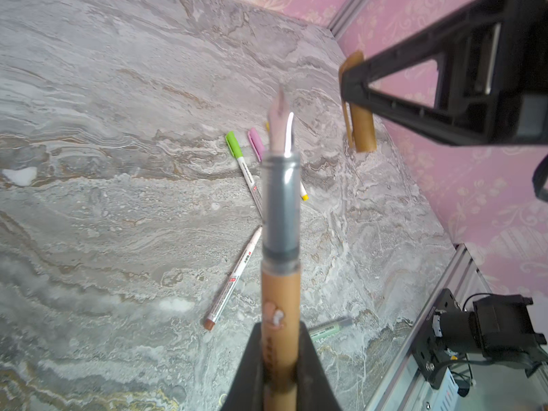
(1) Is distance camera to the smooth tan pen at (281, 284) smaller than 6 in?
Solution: Yep.
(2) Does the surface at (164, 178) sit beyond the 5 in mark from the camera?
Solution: Yep.
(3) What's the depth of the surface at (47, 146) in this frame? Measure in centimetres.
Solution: 23.5 cm or so.
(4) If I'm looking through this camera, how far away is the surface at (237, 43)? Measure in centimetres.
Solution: It's roughly 44.6 cm from the lens.
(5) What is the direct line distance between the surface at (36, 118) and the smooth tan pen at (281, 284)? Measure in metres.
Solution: approx 0.315 m
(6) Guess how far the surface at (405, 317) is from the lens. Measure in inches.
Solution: 16.0 in.
